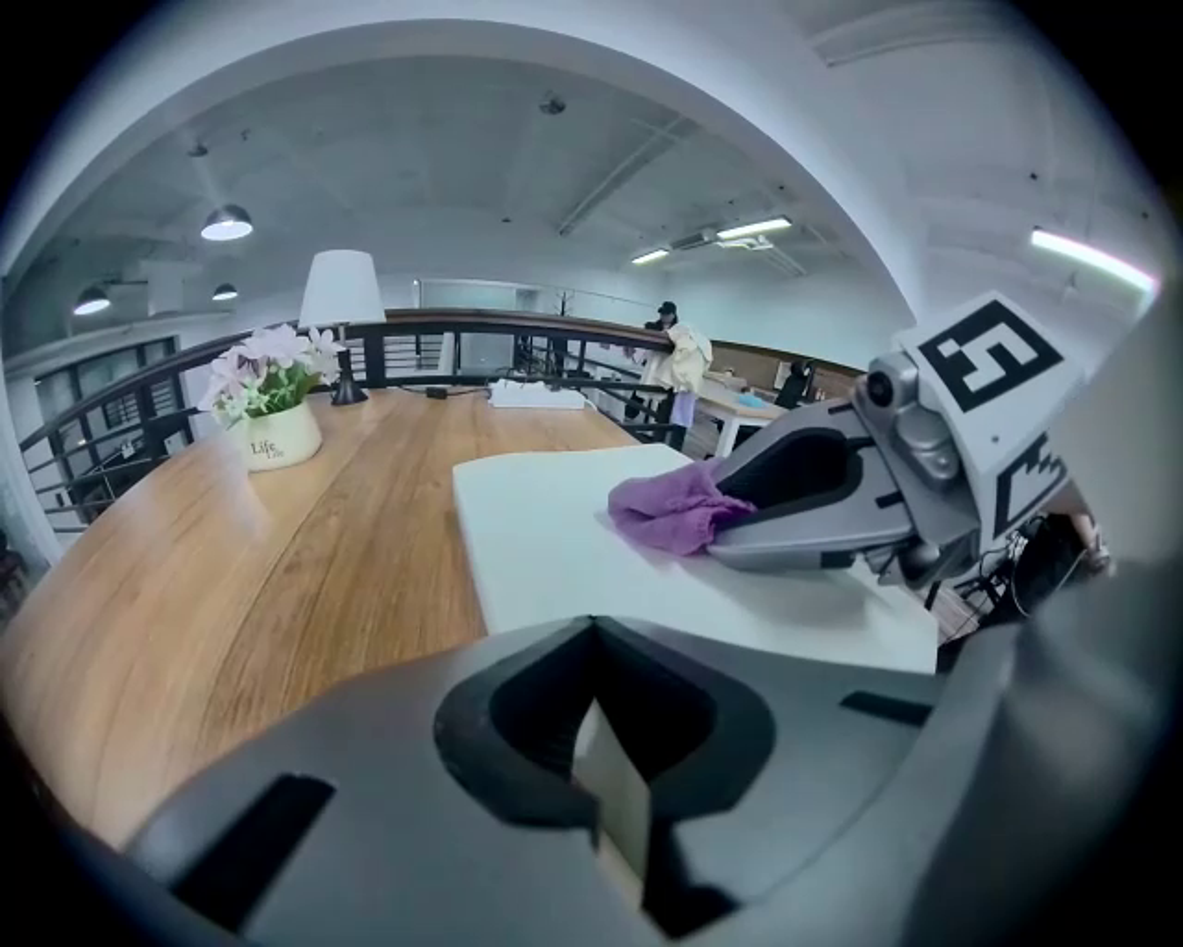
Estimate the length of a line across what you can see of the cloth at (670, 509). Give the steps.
True size ≈ 5.7 cm
Edge pixels: (632, 539), (713, 477)
Size in pixels = √((713 - 632)² + (539 - 477)²) = 102 px
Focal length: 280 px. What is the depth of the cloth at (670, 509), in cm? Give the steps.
Depth = focal length × true size / size in pixels = 280 × 5.7 / 102 = 15.6 cm
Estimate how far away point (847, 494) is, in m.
0.10
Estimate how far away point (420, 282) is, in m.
3.84
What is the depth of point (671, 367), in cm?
110.3
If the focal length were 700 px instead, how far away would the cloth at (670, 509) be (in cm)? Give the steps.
Depth = focal length × true size / size in pixels = 700 × 5.7 / 102 = 39.1 cm
